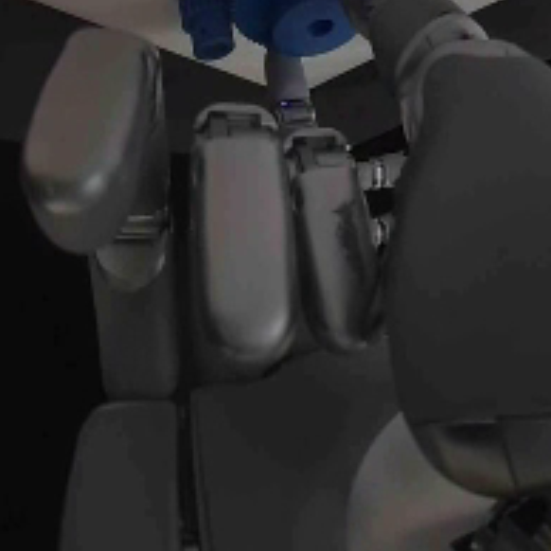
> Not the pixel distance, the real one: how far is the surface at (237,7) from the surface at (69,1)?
6.0 cm
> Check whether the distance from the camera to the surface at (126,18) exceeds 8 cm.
yes
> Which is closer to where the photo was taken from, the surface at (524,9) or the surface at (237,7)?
the surface at (237,7)
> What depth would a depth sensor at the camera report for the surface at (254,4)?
11.8 cm
